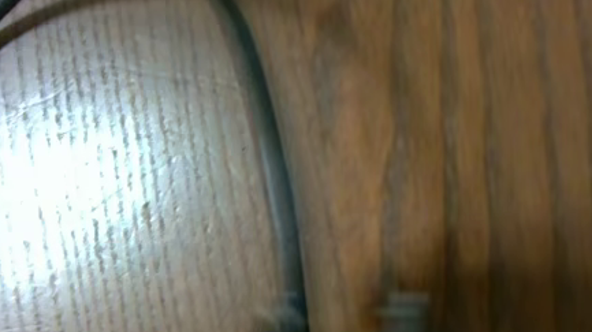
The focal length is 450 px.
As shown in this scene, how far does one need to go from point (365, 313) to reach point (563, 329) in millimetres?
55

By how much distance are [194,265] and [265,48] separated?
0.212 ft

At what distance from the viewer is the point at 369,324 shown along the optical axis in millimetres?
121

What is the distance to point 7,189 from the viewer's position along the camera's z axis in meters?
0.135

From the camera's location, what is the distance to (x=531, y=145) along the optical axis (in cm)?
11.7

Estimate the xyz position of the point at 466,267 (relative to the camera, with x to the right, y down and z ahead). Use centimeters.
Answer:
(4.8, 2.8, 11.9)

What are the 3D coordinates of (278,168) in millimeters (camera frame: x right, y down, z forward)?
(-5, 1, 126)

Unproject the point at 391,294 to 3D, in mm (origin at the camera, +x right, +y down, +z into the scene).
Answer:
(27, 36, 121)

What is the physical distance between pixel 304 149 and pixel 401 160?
0.089 ft

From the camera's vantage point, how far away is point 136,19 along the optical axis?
0.432ft

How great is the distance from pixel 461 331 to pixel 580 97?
7.3 cm

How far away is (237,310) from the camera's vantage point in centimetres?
12.6

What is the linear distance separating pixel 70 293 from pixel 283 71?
0.289 ft

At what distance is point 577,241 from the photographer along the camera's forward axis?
0.378 feet

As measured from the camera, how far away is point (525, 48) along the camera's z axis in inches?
4.66

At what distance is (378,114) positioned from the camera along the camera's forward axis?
12.3cm

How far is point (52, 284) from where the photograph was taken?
0.436 ft
